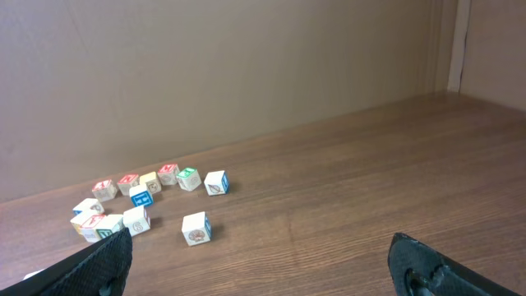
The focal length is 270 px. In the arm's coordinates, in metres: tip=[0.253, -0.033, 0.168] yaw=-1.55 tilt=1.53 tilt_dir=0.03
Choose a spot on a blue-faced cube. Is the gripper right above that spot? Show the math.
Blue-faced cube: at (141, 196)
Where the gripper would land: below the picture
Gap right in the picture: about -0.248 m
Gap up in the picture: about 0.305 m
Picture right, in the arm's axes = (cos(yaw), sin(yaw)) = (cos(-1.55), sin(-1.55)) = (0.021, -1.000)
Picture up, in the arm's axes = (-sin(yaw), cos(yaw)) = (1.000, 0.021)
Move = gap right * picture right + gap up * picture up = -0.248 * (0.021, -1.000) + 0.305 * (1.000, 0.021) = (0.300, 0.254) m
Target = tip + move = (0.253, -0.033) + (0.300, 0.254) = (0.553, 0.221) m
Length of the move = sqrt(0.300^2 + 0.254^2) = 0.393 m
Lined up (within 0.02 m)? 0.393 >= 0.02, so no
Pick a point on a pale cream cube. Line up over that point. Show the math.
Pale cream cube: at (196, 229)
Where the gripper would land: below the picture
Gap right in the picture: about -0.120 m
Gap up in the picture: about 0.193 m
Picture right, in the arm's axes = (cos(yaw), sin(yaw)) = (cos(-1.55), sin(-1.55)) = (0.021, -1.000)
Picture up, in the arm's axes = (-sin(yaw), cos(yaw)) = (1.000, 0.021)
Move = gap right * picture right + gap up * picture up = -0.120 * (0.021, -1.000) + 0.193 * (1.000, 0.021) = (0.190, 0.124) m
Target = tip + move = (0.253, -0.033) + (0.190, 0.124) = (0.443, 0.091) m
Length of the move = sqrt(0.190^2 + 0.124^2) = 0.227 m
Lined up before the move (within 0.02 m)? 0.227 >= 0.02, so no
